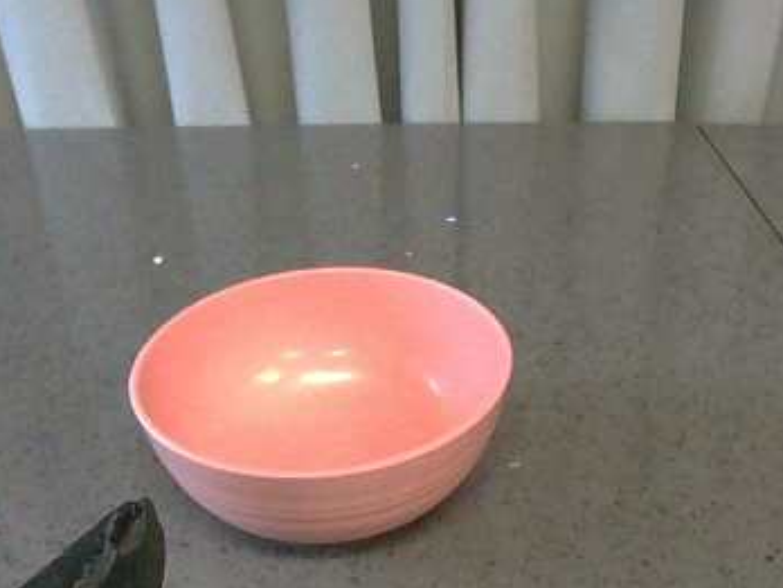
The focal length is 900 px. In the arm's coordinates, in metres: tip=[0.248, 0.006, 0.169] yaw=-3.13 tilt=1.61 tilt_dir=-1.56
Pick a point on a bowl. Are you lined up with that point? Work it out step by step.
Bowl: at (322, 404)
Where the gripper would land if it went straight down: below the picture
Error right in the picture ≈ -0.056 m
Error up in the picture ≈ 0.239 m
Picture right, in the arm's axes = (cos(yaw), sin(yaw)) = (cos(-3.13), sin(-3.13)) = (-1.000, -0.012)
Picture up, in the arm's axes = (-sin(yaw), cos(yaw)) = (0.012, -1.000)
Move = error right × picture right + error up × picture up = -0.056 × (-1.000, -0.012) + 0.239 × (0.012, -1.000) = (0.059, -0.238) m
Goal = tip + move = (0.248, 0.006) + (0.059, -0.238) = (0.307, -0.232) m
Distance to move = √(0.059² + (-0.238)²) = 0.245 m
Lined up (within 0.02 m)? 0.245 ≥ 0.02, so no
